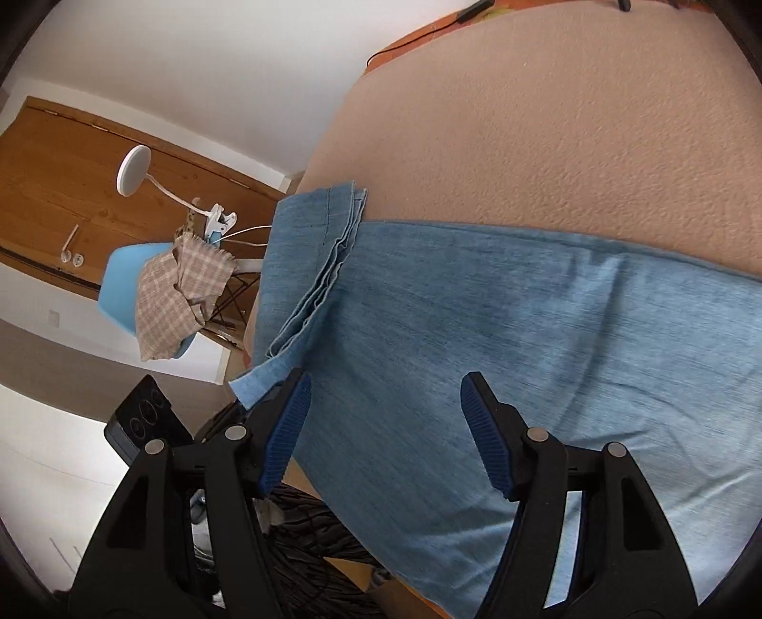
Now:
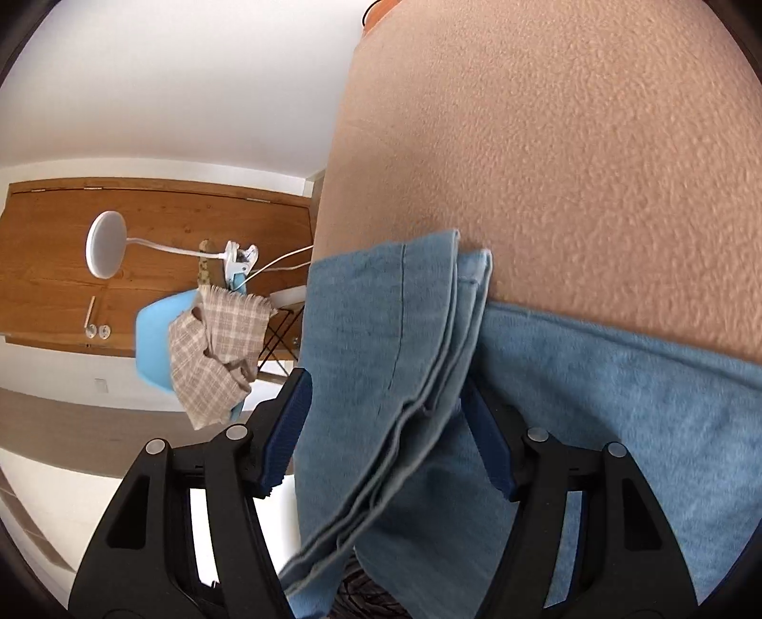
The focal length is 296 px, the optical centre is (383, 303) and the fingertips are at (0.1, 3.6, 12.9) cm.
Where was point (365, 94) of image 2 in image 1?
[347, 125]
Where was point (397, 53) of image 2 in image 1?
[381, 98]
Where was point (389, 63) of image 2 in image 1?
[373, 104]
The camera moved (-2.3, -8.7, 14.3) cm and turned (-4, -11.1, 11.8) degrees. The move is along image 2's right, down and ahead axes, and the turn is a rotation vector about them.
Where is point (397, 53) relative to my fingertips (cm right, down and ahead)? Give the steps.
Same point in image 1: (381, 98)
Lens distortion: too large to triangulate
Depth by eye ~ 16.9 cm
Right of the camera ~ 1.1 cm
Down from the camera ~ -19.6 cm
Offset = (right, down, depth) - fingertips = (1.1, -19.6, 16.9) - (0.1, 3.6, 12.9) = (1.0, -23.2, 4.0) cm
Would closing now pinch that exact spot? no
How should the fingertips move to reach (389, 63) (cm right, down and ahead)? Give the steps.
Same point in image 1: (373, 104)
Lens distortion: too large to triangulate
Depth by eye ~ 18.0 cm
Right of the camera ~ 0.5 cm
Down from the camera ~ -19.4 cm
Offset = (right, down, depth) - fingertips = (0.5, -19.4, 18.0) - (0.1, 3.6, 12.9) = (0.4, -23.0, 5.1) cm
Would closing now pinch that exact spot? no
